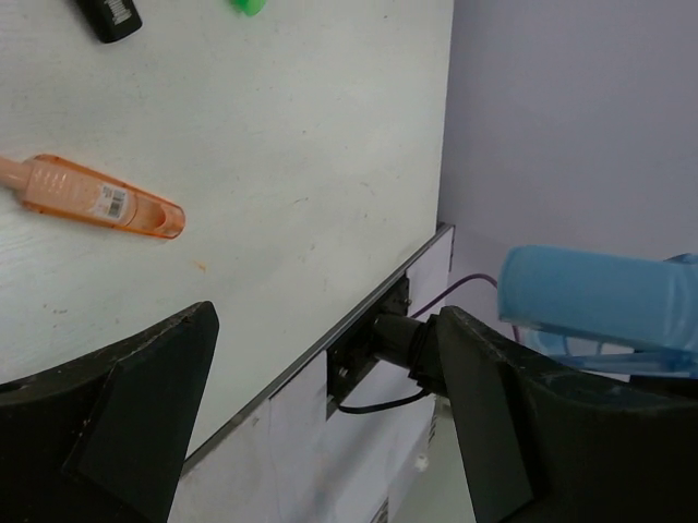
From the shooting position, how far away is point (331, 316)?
460 mm

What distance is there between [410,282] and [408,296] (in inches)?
0.85

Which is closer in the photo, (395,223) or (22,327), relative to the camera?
(22,327)

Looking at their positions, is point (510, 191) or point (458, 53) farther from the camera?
point (510, 191)

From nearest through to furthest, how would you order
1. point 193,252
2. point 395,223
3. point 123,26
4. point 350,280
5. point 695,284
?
point 695,284 < point 123,26 < point 193,252 < point 350,280 < point 395,223

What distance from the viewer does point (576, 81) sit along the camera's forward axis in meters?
0.560

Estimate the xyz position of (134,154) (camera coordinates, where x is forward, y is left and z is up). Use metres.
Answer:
(0.228, 0.111, 0.060)

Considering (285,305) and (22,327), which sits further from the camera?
(285,305)

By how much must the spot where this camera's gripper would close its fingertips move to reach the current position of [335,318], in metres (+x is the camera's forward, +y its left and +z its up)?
(0.320, 0.001, -0.041)

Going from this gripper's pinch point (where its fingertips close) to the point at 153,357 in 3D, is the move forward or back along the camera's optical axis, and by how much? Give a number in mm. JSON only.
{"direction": "back", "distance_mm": 46}

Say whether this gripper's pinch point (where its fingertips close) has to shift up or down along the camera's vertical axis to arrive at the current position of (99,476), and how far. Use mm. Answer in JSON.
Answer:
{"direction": "down", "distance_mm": 24}

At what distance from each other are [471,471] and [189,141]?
0.230 m

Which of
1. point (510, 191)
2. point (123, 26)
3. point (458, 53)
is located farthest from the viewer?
point (510, 191)

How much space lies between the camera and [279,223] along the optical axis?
1.142 feet

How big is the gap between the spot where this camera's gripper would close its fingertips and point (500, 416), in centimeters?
7.2

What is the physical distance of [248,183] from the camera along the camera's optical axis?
306 mm

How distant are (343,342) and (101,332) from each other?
28.8 centimetres

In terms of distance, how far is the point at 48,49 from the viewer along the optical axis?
0.603ft

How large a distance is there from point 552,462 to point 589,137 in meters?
0.631

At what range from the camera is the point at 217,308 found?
0.311 m

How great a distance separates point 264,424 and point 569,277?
13.74 inches

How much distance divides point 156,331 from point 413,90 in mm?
468

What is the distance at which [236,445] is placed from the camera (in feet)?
1.194

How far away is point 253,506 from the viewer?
1.357 ft

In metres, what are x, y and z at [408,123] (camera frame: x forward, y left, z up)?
(0.511, -0.081, 0.170)

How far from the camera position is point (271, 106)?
12.11 inches

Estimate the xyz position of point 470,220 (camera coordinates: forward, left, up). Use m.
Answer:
(0.722, -0.219, 0.076)
